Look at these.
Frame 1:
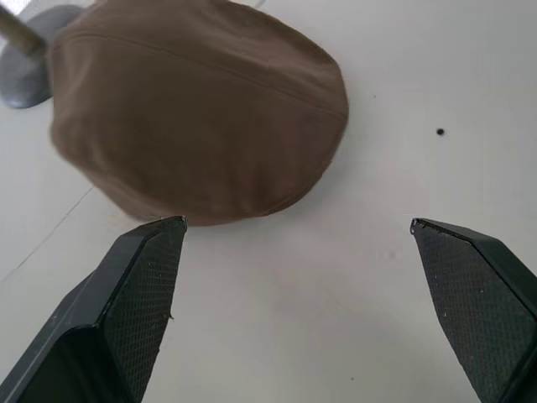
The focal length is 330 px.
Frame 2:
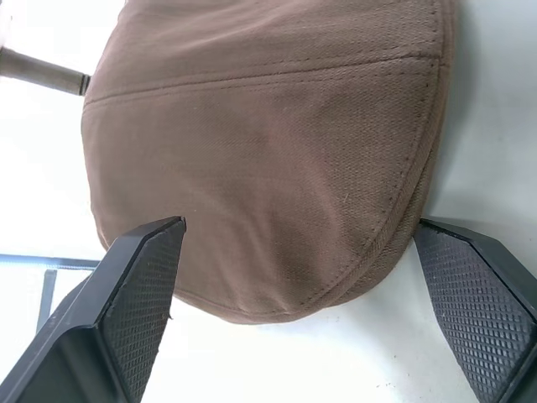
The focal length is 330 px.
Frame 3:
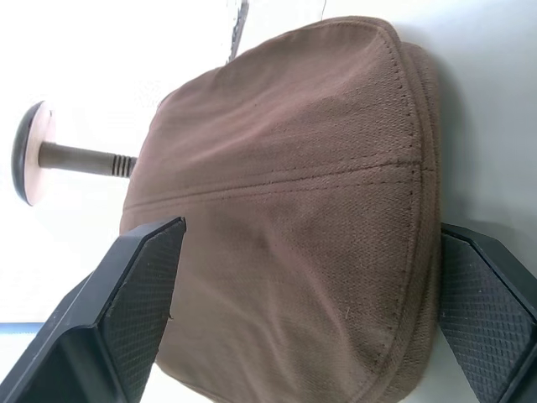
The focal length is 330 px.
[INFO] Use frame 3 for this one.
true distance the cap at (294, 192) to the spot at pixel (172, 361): 4.6 inches
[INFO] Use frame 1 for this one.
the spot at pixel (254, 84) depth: 8.7 inches
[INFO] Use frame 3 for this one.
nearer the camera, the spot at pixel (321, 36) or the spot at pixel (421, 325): the spot at pixel (421, 325)
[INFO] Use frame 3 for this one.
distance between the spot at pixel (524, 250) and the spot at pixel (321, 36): 3.7 inches
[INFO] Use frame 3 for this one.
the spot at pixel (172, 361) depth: 6.4 inches
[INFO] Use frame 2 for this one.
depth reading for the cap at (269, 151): 4.2 inches
